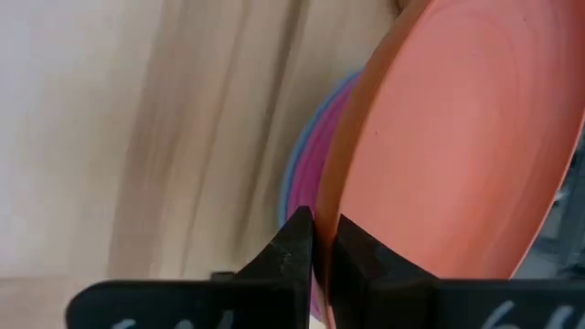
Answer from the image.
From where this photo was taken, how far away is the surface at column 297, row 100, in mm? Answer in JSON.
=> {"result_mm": 196}
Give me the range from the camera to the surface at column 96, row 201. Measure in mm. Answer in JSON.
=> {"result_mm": 181}
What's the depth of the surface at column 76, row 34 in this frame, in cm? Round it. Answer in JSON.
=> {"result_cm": 16}
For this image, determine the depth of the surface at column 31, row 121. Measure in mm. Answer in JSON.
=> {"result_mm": 158}
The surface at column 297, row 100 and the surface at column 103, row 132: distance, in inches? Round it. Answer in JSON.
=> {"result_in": 5}
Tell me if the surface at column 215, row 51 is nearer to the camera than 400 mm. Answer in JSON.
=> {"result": true}
